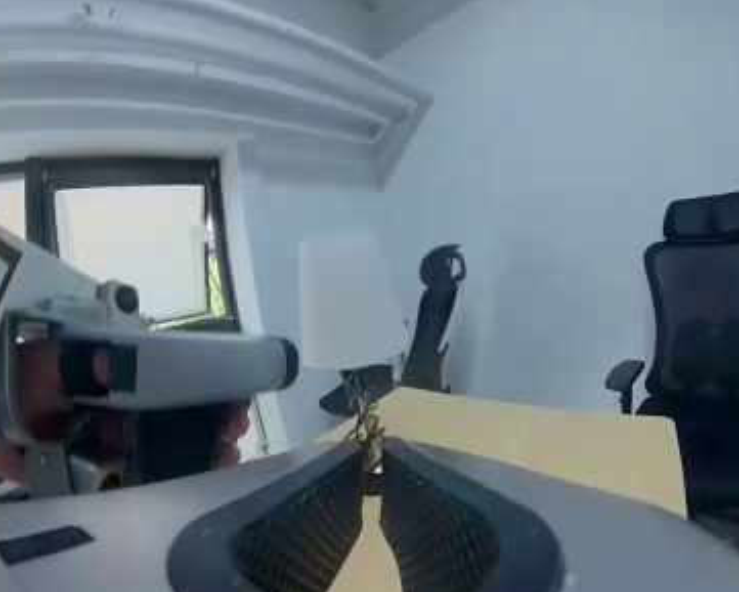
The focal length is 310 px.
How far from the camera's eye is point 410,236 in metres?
1.921

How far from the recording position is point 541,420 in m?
0.514

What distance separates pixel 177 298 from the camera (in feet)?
5.294

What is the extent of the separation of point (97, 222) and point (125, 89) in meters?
0.647

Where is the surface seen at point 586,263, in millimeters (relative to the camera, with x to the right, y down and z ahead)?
(996, -148, 1253)

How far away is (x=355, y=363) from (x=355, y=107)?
5.741 feet

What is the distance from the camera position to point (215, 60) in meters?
1.021

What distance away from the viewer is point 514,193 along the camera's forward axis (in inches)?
56.18

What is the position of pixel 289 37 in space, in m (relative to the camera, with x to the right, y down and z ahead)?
(-0.315, -1.015, 0.990)

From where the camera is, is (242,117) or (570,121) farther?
(242,117)

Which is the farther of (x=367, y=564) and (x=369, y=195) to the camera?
(x=369, y=195)

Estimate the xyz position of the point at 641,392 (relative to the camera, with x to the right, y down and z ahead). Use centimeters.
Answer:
(126.6, 45.4, 114.0)

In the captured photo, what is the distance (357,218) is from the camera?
6.127ft

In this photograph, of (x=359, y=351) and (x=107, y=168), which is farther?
(x=107, y=168)

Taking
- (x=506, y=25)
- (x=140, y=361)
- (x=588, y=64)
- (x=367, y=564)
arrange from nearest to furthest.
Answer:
(x=140, y=361) → (x=367, y=564) → (x=588, y=64) → (x=506, y=25)

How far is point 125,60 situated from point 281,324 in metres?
1.345

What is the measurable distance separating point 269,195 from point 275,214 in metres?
0.099

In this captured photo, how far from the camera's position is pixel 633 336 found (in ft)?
3.754

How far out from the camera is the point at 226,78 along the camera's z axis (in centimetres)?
116.1

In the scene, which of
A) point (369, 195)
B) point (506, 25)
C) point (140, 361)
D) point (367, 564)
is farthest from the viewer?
point (369, 195)

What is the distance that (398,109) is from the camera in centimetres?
171.9

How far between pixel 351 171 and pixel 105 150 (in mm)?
1342

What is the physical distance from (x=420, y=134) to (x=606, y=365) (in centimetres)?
161.7
